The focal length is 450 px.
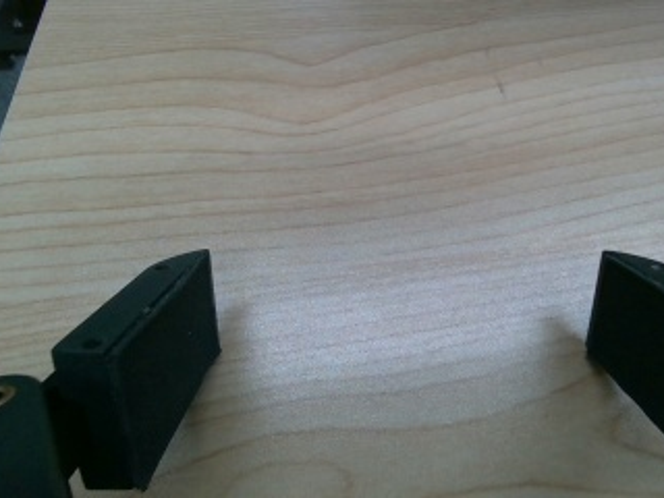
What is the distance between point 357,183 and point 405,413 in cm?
6.0

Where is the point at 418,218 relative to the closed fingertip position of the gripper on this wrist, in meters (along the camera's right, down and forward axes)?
(0.005, -0.015, 0.003)

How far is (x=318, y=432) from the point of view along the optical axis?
0.306 feet

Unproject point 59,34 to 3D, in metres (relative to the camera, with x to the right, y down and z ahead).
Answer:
(-0.092, -0.073, 0.158)

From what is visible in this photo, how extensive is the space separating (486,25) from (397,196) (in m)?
0.076

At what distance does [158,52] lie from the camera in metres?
0.150

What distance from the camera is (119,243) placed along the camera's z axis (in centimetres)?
11.7

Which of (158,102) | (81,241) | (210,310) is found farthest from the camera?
(158,102)

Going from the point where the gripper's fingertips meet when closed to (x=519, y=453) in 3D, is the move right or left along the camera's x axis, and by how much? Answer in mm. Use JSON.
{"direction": "right", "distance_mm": 21}

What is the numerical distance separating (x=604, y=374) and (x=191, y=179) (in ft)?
0.369

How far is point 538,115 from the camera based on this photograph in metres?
0.129

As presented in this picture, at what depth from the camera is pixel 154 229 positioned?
0.119 metres

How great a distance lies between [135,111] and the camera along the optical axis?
0.138 meters

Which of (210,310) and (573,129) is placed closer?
(210,310)

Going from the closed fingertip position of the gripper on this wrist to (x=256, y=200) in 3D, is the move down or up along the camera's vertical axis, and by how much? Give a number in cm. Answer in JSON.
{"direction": "up", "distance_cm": 2.0}

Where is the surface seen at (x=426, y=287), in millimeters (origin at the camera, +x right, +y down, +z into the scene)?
(23, 9, 107)

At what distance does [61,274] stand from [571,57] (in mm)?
161

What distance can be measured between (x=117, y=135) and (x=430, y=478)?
0.401ft

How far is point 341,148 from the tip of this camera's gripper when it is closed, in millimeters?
41

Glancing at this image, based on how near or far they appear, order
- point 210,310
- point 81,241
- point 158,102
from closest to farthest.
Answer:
point 210,310 → point 81,241 → point 158,102

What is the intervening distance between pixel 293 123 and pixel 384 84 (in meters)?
0.031

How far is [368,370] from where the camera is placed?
0.323ft

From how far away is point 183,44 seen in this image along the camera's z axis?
0.151 metres

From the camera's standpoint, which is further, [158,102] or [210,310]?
[158,102]

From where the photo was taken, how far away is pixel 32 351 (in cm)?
10.6

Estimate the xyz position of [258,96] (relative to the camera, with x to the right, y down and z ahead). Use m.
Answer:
(-0.022, -0.046, 0.138)

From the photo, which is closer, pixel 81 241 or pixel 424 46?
pixel 81 241
